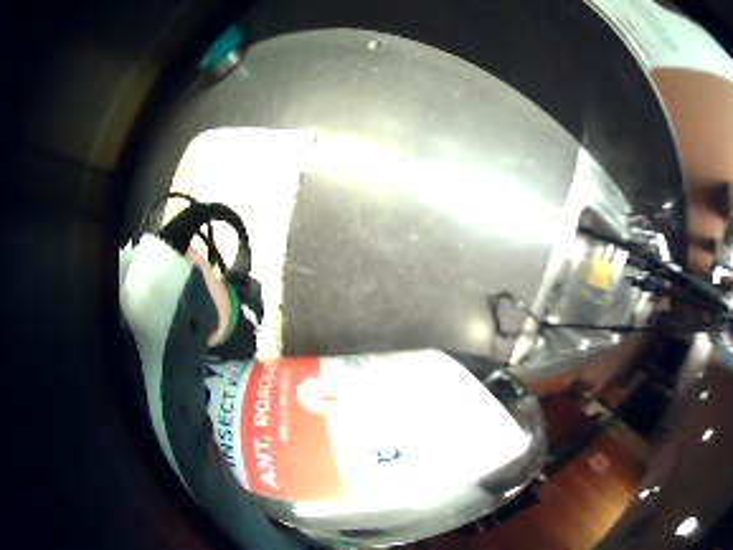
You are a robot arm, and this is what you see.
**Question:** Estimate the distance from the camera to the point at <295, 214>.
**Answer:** 27.4 cm

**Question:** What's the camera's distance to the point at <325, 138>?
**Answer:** 24.5 cm

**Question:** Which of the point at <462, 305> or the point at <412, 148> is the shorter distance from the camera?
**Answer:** the point at <412, 148>

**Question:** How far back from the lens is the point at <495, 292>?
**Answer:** 28.5 cm

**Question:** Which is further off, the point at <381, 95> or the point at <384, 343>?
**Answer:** the point at <384, 343>

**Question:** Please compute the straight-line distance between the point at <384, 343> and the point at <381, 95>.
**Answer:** 36.8 cm

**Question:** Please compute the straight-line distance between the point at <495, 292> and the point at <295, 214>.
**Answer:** 32.3 cm

